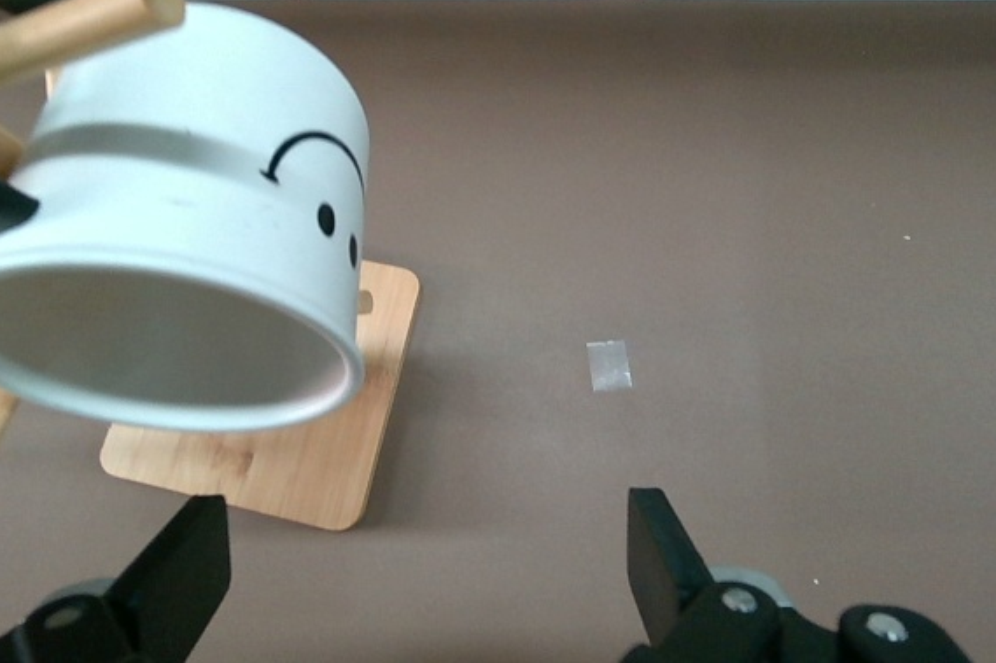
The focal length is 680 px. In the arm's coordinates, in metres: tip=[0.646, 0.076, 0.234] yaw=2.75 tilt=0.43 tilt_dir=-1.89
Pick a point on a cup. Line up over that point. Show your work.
Cup: pixel (207, 326)
Going straight down, the gripper lands at: (474, 499)
Error right in the picture ~ -0.064 m
Error up in the picture ~ 0.048 m
Picture right, in the arm's axes = (cos(yaw), sin(yaw)) = (cos(2.75), sin(2.75)) = (-0.924, 0.382)
Picture up, in the arm's axes = (-sin(yaw), cos(yaw)) = (-0.382, -0.924)
Move = error right * picture right + error up * picture up = -0.064 * (-0.924, 0.382) + 0.048 * (-0.382, -0.924) = (0.041, -0.069) m
Goal = tip + move = (0.646, 0.076) + (0.041, -0.069) = (0.687, 0.007) m
Length of the move = sqrt(0.041**2 + (-0.069)**2) = 0.080 m
Lined up before the move (within 0.02 m)? 0.080 >= 0.02, so no
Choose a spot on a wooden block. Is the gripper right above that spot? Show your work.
Wooden block: pixel (307, 474)
Going straight down, the gripper lands at: (474, 499)
Error right in the picture ~ -0.096 m
Error up in the picture ~ 0.015 m
Picture right, in the arm's axes = (cos(yaw), sin(yaw)) = (cos(2.75), sin(2.75)) = (-0.924, 0.382)
Picture up, in the arm's axes = (-sin(yaw), cos(yaw)) = (-0.382, -0.924)
Move = error right * picture right + error up * picture up = -0.096 * (-0.924, 0.382) + 0.015 * (-0.382, -0.924) = (0.083, -0.051) m
Goal = tip + move = (0.646, 0.076) + (0.083, -0.051) = (0.729, 0.025) m
Length of the move = sqrt(0.083**2 + (-0.051)**2) = 0.097 m
Lined up (within 0.02 m)? 0.097 >= 0.02, so no
